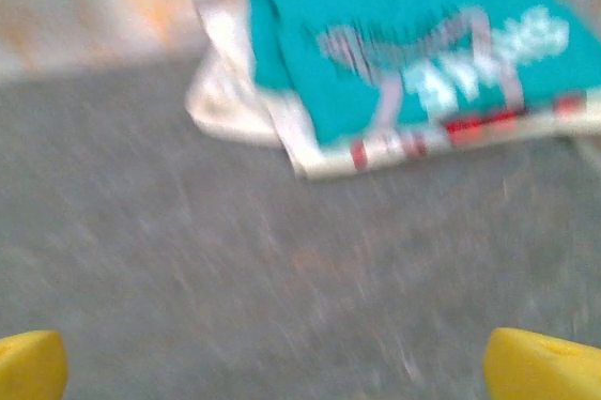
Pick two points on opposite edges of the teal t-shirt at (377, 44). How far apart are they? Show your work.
Actual size: about 24.2 cm
Edges: (254, 57), (582, 24)
Apparent size = sqrt((582 - 254)^2 + (57 - 24)^2) = 330 px
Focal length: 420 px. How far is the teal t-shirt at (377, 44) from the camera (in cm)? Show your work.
Depth = focal length * actual size / apparent size = 420 * 24.2 / 330 = 30.8 cm
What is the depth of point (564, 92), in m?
0.282
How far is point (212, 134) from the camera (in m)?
0.324
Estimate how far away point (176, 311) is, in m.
0.226
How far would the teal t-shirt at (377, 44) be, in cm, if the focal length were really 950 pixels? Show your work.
Depth = focal length * actual size / apparent size = 950 * 24.2 / 330 = 69.7 cm
